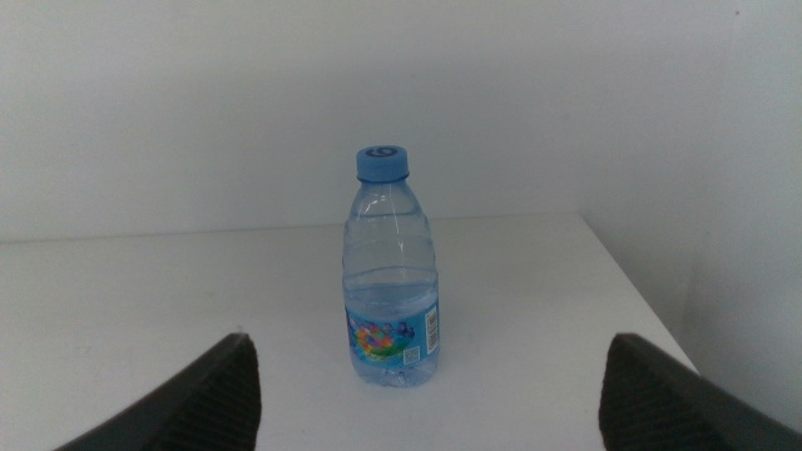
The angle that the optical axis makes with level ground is 24 deg.
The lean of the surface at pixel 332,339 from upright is 90 deg.
